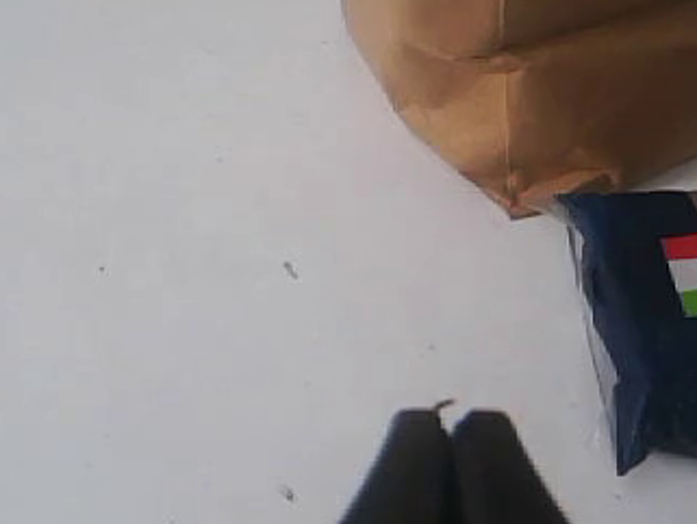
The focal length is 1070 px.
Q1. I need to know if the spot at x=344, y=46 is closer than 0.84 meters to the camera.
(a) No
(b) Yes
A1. (b)

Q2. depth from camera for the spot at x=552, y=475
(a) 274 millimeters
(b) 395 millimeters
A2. (a)

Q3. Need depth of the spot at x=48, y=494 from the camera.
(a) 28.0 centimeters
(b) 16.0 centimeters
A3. (a)

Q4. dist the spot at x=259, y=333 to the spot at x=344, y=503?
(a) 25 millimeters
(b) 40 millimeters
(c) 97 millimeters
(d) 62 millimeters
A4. (d)

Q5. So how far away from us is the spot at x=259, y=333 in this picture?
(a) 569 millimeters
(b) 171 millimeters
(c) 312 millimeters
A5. (c)

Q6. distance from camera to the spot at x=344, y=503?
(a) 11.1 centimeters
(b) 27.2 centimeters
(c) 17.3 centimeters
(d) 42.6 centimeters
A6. (b)

